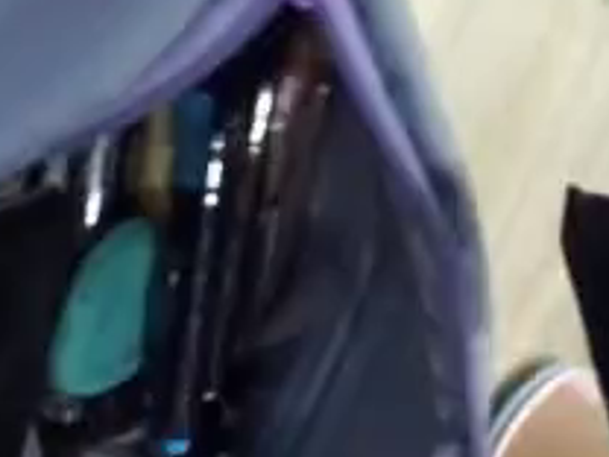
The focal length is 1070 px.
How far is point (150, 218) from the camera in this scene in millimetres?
245

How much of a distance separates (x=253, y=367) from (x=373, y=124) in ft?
0.358

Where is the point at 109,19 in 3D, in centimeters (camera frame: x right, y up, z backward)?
(-3.1, 3.4, -17.2)

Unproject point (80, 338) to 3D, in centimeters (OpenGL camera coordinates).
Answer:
(-5.0, -2.4, -24.2)

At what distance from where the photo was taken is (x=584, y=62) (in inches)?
15.64

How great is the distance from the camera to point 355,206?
246 mm

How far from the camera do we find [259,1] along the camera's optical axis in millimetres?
170

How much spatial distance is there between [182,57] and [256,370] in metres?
0.122

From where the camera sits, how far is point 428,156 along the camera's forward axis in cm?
18.5

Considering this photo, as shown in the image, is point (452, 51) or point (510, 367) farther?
point (510, 367)

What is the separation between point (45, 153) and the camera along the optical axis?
0.180 m

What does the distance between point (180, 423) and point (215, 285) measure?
0.037 meters

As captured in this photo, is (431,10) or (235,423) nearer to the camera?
(235,423)

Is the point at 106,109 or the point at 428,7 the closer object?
the point at 106,109

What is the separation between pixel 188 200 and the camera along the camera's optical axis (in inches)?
9.76

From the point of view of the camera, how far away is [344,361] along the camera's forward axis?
0.839 feet

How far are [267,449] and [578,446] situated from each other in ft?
0.682

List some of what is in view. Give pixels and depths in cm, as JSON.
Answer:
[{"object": "bag", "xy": [171, 13], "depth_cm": 16.9}]
